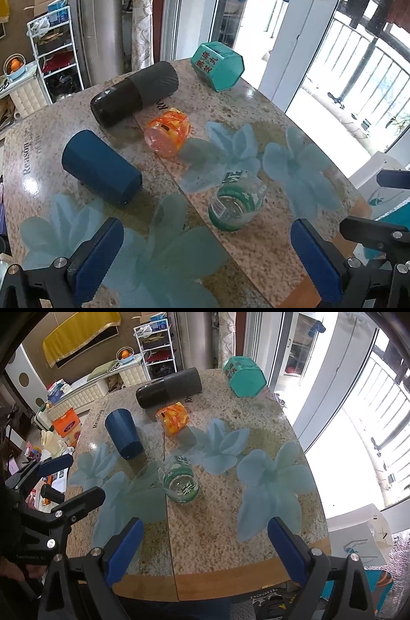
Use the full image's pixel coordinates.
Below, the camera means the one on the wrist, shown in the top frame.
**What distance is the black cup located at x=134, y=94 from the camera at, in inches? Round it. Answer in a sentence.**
The estimated depth of the black cup located at x=134, y=94 from the camera is 13 inches.

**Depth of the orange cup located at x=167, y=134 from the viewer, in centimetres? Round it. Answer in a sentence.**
The orange cup located at x=167, y=134 sits 29 centimetres from the camera.

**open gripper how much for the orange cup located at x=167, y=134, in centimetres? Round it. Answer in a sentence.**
For the orange cup located at x=167, y=134, the width is 6 centimetres.

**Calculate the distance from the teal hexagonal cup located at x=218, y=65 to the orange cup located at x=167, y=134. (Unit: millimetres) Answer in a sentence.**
Taking depth into account, the teal hexagonal cup located at x=218, y=65 and the orange cup located at x=167, y=134 are 223 millimetres apart.

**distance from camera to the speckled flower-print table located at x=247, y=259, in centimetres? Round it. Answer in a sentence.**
The z-distance from the camera to the speckled flower-print table located at x=247, y=259 is 27 centimetres.

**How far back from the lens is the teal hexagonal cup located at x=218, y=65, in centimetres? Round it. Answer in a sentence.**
Along the camera's viewing axis, the teal hexagonal cup located at x=218, y=65 is 41 centimetres out.

